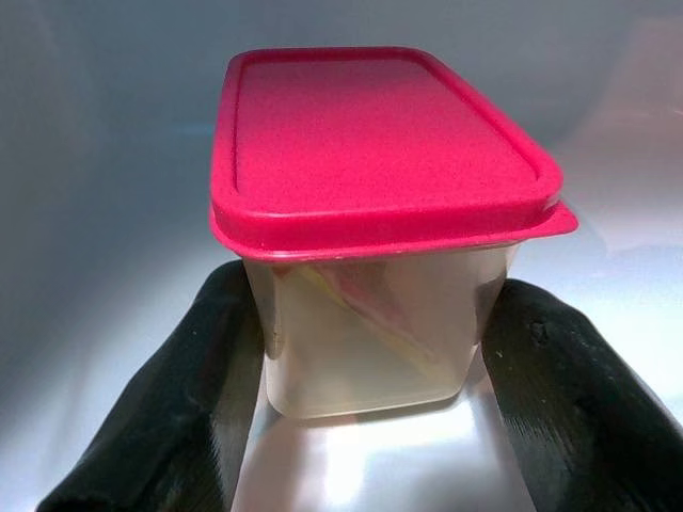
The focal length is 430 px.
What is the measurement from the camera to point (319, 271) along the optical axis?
0.261 ft

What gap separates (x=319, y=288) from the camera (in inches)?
3.22

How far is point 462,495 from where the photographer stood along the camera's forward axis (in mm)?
95

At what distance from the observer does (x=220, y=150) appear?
0.080 metres

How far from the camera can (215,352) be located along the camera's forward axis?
67 millimetres

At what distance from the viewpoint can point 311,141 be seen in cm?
8.7

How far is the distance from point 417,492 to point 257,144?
0.083 metres

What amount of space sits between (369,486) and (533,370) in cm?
4.8

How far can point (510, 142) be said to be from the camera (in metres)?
0.088

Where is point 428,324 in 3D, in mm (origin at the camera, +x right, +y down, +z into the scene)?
(18, 16, 92)

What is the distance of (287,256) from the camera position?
6.9cm

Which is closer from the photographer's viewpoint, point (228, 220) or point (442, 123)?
point (228, 220)

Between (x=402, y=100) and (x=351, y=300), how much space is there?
5.2cm

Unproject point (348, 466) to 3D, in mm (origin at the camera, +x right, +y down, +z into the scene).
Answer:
(2, 50, 100)

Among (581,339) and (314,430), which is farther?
(314,430)

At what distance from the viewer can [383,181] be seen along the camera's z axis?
75 millimetres

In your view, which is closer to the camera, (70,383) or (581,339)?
(581,339)

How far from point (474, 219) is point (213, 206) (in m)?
0.042

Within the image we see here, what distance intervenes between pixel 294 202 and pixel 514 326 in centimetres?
4.8

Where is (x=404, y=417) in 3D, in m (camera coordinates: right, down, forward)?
(0.016, 0.041, 0.107)

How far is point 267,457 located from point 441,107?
0.303ft
